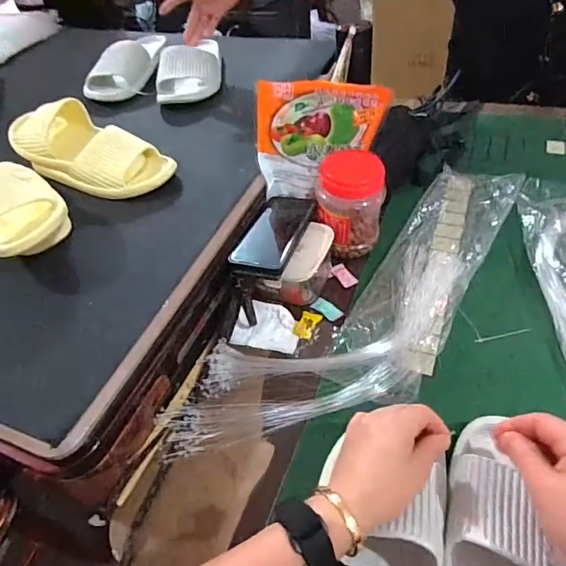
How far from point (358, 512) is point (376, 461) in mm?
39

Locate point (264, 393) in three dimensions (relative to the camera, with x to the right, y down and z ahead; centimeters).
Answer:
(-2.2, 13.2, 55.3)

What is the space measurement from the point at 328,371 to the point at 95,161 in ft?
1.445

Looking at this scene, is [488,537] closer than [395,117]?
Yes

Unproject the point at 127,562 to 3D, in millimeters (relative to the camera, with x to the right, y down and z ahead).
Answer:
(-151, 271, 449)

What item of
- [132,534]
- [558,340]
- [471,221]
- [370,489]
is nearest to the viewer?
[370,489]

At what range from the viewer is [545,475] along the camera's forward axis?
33.2 centimetres

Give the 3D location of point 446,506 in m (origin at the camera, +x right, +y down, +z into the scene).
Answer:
(0.143, 0.196, 0.406)

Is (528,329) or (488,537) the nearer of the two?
(488,537)

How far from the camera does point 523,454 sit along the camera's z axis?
1.169 feet

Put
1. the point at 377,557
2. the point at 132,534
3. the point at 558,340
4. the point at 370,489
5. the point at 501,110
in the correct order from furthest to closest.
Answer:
the point at 501,110, the point at 558,340, the point at 132,534, the point at 377,557, the point at 370,489

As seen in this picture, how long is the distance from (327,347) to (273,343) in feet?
0.233

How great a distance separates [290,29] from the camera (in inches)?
52.32

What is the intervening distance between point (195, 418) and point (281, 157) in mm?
378

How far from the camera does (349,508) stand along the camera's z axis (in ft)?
1.123

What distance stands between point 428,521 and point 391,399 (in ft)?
0.502

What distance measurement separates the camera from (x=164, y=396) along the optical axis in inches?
21.23

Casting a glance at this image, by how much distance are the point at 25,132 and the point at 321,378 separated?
59.7 centimetres

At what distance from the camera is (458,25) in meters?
1.067

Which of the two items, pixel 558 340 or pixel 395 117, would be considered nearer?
pixel 558 340

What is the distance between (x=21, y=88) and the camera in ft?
3.314

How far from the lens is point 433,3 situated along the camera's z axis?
1671mm

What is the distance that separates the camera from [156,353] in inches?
20.17
